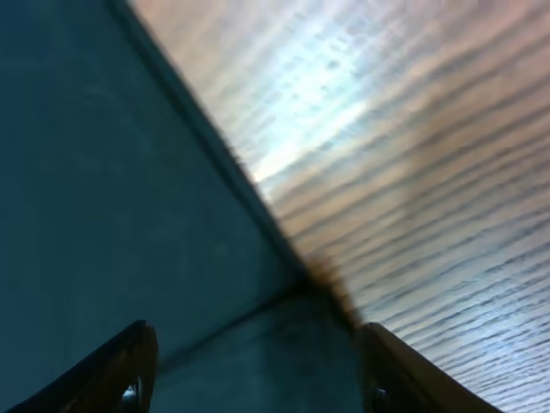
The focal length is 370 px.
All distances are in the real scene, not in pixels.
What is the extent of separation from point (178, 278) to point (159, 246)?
0.059 feet

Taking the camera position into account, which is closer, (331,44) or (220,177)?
(331,44)

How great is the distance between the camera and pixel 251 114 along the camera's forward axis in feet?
0.494

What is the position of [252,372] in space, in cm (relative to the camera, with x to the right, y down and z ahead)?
(-1.1, 8.1, 18.2)

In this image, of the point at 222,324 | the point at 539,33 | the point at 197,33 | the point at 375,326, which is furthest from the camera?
the point at 222,324

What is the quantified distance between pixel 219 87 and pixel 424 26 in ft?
0.256

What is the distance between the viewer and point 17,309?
0.216 meters

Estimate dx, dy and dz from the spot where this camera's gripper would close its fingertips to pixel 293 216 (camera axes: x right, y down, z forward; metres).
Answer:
(0.013, -0.030, 0.062)

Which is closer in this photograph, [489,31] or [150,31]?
[489,31]

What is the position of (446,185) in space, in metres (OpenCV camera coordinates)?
(0.063, -0.008, 0.139)

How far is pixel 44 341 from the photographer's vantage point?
0.712 feet

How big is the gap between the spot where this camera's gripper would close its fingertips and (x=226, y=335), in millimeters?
93

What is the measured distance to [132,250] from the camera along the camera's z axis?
183mm

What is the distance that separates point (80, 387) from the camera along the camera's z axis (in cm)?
5.9

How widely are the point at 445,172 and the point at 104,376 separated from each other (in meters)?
0.125

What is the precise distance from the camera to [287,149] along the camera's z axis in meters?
0.150

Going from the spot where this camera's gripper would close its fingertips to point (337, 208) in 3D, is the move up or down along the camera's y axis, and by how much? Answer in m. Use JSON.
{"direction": "up", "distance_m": 0.034}

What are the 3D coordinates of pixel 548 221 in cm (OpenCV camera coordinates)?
(9.5, 0.5, 13.4)

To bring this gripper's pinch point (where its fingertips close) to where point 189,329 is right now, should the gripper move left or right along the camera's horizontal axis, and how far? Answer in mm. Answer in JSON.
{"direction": "left", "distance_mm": 38}

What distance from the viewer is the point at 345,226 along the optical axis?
0.500ft

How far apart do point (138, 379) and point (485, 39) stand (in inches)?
5.64

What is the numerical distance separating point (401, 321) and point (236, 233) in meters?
0.079

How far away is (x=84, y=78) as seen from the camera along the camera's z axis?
0.165m

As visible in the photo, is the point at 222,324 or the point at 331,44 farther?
the point at 222,324

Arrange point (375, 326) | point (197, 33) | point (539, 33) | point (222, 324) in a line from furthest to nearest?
point (222, 324) > point (197, 33) > point (539, 33) > point (375, 326)

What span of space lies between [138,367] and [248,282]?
91mm

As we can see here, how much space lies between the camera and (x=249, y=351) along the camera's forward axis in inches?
7.07
